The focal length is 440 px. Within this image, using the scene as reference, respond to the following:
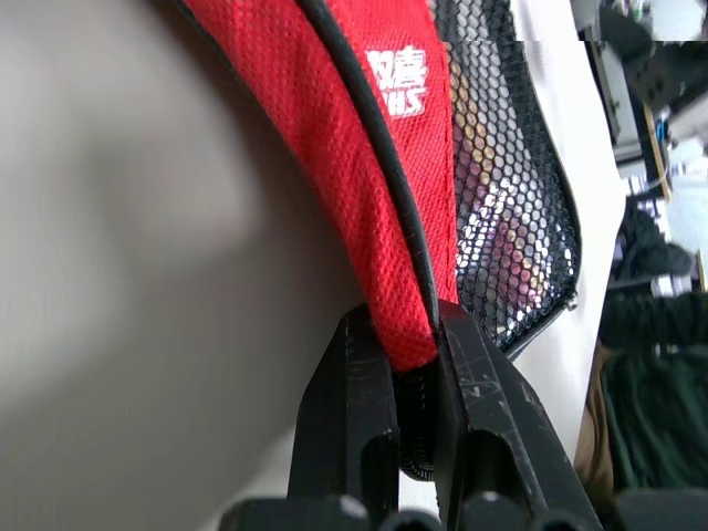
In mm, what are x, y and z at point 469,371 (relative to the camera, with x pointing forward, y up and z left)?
(65, -16, -17)

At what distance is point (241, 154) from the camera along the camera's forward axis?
90mm

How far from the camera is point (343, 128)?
69mm

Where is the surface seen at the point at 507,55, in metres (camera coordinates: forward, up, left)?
(0.166, 0.081, -0.059)

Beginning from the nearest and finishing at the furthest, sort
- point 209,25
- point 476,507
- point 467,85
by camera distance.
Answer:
point 476,507
point 209,25
point 467,85

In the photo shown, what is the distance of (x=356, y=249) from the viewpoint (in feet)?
0.232

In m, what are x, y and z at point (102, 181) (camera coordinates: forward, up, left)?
(0.071, 0.014, 0.042)

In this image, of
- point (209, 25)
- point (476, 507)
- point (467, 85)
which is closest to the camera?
point (476, 507)

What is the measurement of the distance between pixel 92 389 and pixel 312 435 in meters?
0.036

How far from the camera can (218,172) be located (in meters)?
0.086

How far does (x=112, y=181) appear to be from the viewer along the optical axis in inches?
2.85

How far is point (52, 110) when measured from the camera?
67mm

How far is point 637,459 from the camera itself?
2.401ft

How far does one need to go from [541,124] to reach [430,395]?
0.458 ft

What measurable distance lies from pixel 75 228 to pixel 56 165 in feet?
0.033

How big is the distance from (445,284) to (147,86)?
7.1 cm

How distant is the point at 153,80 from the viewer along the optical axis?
0.257 feet

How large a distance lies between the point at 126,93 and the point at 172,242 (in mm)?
27

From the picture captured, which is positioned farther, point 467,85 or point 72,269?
point 467,85

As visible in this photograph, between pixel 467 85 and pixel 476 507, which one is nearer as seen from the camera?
pixel 476 507

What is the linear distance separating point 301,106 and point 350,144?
0.44 inches

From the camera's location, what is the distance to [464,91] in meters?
0.153
